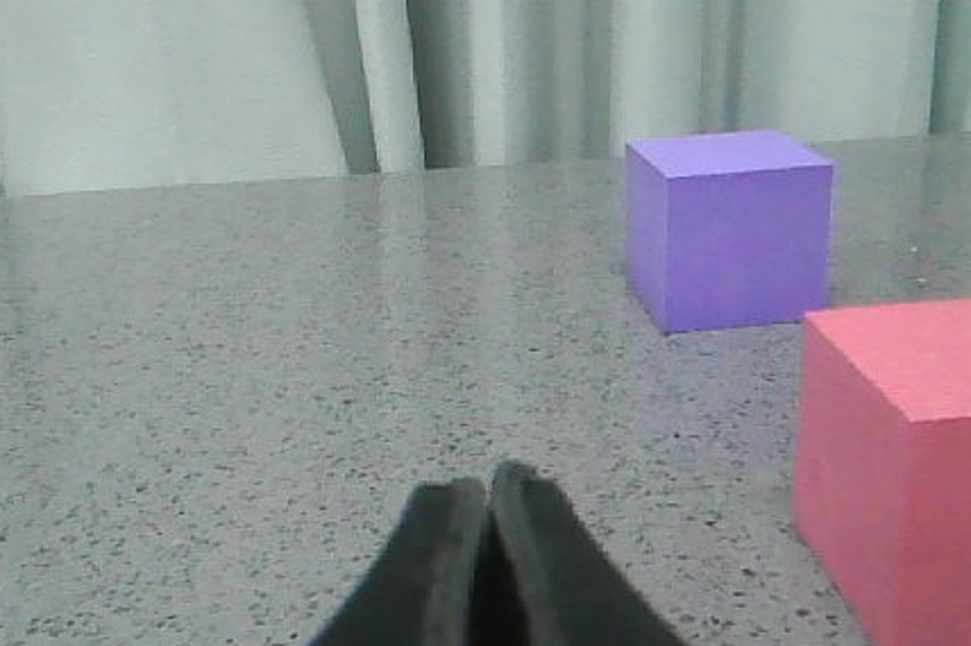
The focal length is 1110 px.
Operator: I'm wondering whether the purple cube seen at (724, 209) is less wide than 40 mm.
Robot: No
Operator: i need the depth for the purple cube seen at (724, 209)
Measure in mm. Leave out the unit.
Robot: 394
